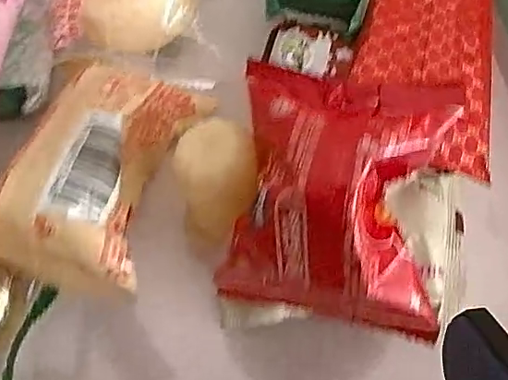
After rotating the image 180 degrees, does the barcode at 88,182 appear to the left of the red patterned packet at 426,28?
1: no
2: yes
1
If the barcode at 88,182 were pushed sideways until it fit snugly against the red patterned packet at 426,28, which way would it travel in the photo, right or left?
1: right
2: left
1
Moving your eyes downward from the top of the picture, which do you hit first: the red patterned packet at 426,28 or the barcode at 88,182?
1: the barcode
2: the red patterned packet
2
